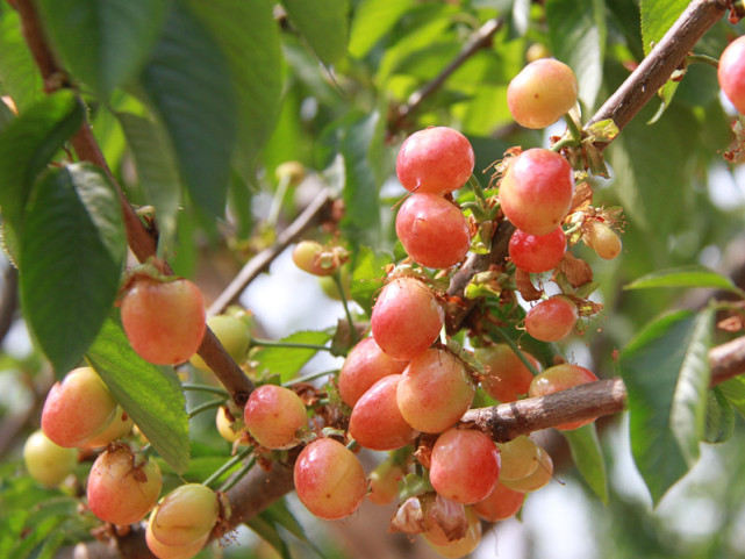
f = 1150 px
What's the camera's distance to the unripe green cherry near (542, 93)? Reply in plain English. Somewhere near 0.26 m.
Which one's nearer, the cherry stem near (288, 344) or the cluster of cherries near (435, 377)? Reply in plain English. The closer one is the cluster of cherries.
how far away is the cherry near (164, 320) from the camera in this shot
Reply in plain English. Estimated at 0.23 m.
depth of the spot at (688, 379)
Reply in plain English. It's roughly 0.22 m from the lens.
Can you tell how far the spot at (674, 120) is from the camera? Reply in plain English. Roughly 0.41 m.
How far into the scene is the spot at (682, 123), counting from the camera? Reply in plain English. Around 0.41 m.
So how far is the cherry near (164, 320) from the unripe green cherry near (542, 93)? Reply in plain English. About 0.10 m, straight-line.
